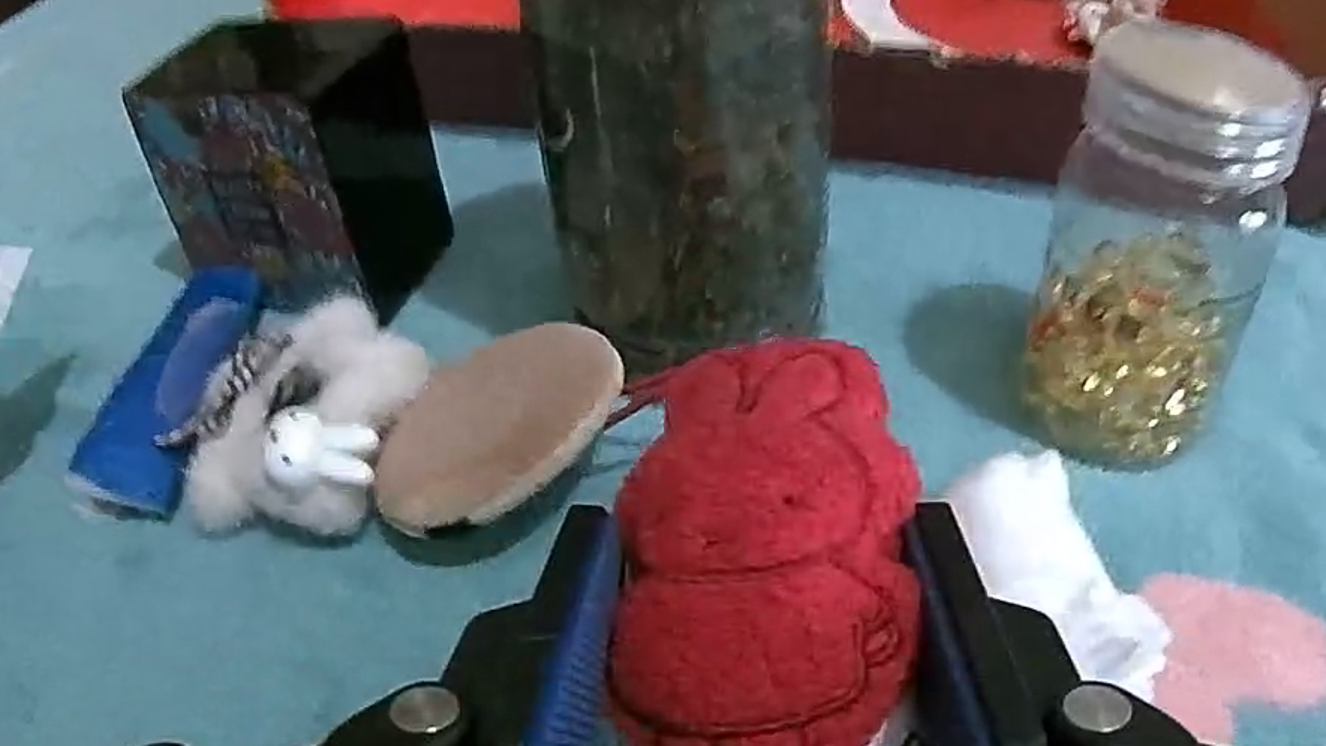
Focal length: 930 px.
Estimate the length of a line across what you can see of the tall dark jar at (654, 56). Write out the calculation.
Real size ≈ 5.2 cm
Edges: (532, 71), (827, 35)
Apparent size = √((827 − 532)² + (71 − 35)²) = 297 px
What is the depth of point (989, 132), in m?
0.24
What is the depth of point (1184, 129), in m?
0.13
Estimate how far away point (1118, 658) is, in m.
0.12
